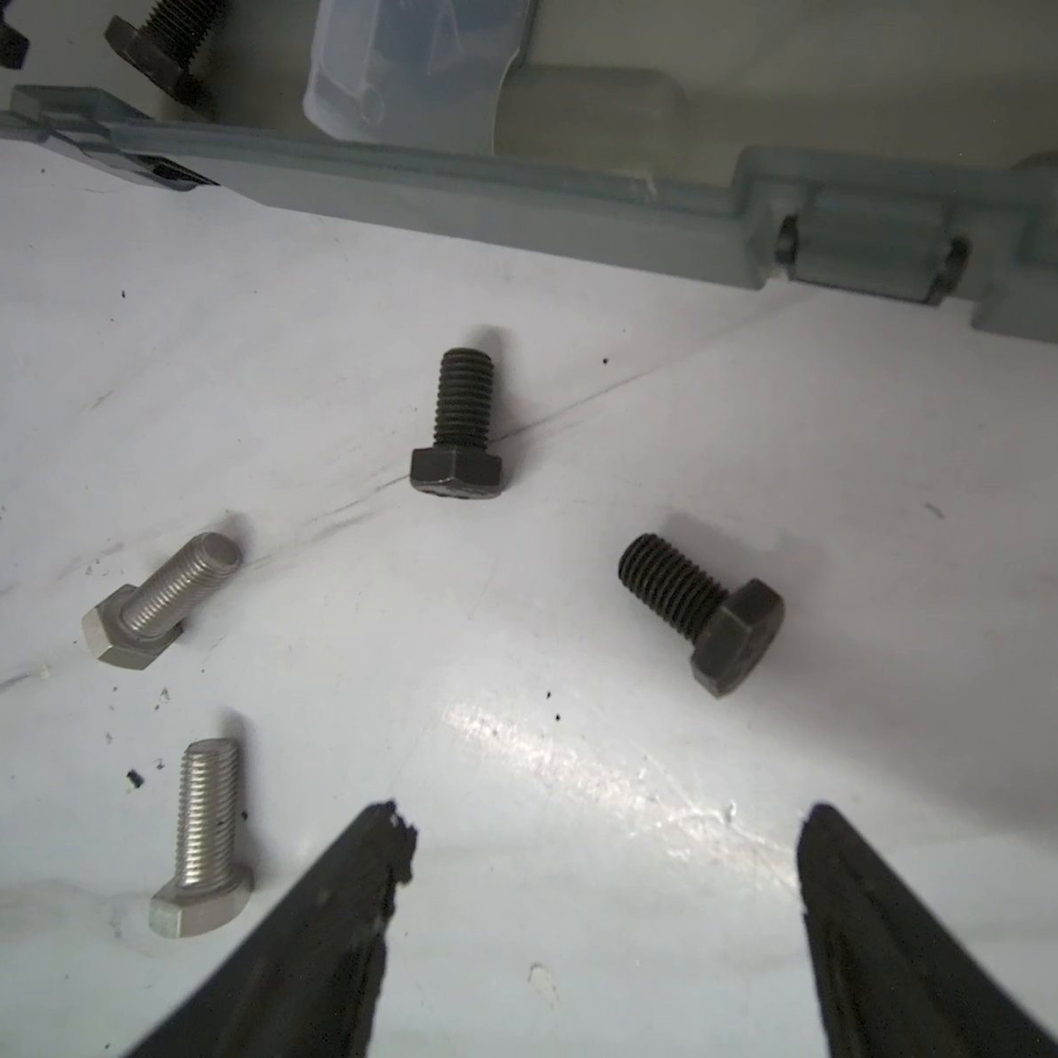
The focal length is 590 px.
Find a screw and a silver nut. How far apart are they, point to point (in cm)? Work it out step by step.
Screw: at (730, 622), depth ~ 11.3 cm
Silver nut: at (118, 648), depth ~ 18.6 cm
Offset across the image ~ 17.7 cm
Depth offset = 18.6 - 11.3 = 7.3 cm
Distance = sqrt(offset across the image**2 + depth offset**2) = sqrt(17.7**2 + 7.3**2) = 19.1 cm
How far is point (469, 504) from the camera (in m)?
0.160
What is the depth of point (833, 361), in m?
0.125
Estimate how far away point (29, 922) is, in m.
0.248
